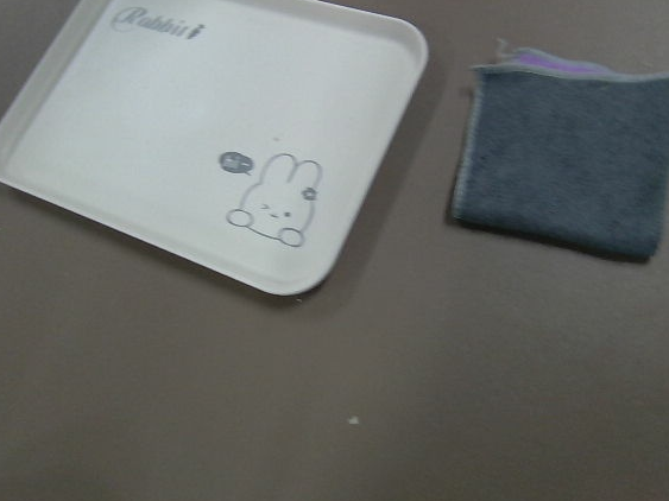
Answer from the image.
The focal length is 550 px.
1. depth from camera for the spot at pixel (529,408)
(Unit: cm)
31.2 cm
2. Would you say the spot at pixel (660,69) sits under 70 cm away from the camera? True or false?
True
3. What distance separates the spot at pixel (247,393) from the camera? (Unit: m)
0.345 m
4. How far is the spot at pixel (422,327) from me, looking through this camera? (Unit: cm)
33.8 cm
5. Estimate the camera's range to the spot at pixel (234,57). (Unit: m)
0.430 m
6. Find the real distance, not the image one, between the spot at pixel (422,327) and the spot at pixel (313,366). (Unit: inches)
2.8 in
